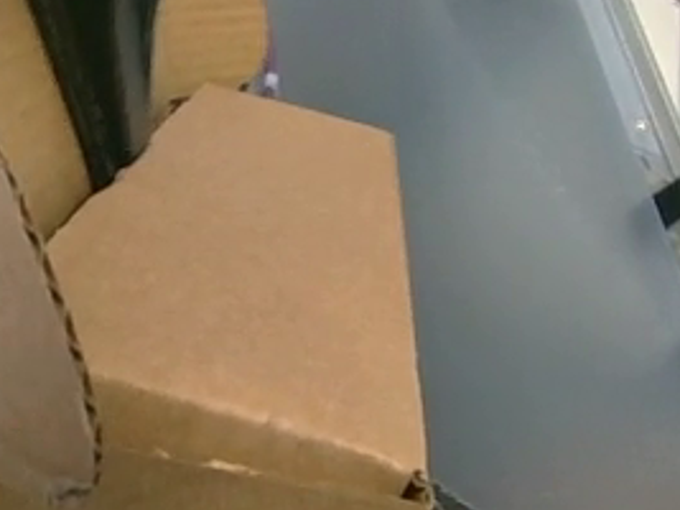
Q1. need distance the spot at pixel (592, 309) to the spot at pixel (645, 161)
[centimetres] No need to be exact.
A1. 21 cm

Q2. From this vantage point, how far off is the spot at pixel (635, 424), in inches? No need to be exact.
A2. 25 in

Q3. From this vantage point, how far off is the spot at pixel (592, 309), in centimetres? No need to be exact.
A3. 69 cm

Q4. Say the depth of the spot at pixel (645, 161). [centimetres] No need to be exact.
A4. 85 cm

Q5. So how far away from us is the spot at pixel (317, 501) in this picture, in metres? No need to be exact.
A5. 0.10 m

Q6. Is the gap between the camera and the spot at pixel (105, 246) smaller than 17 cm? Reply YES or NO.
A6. YES

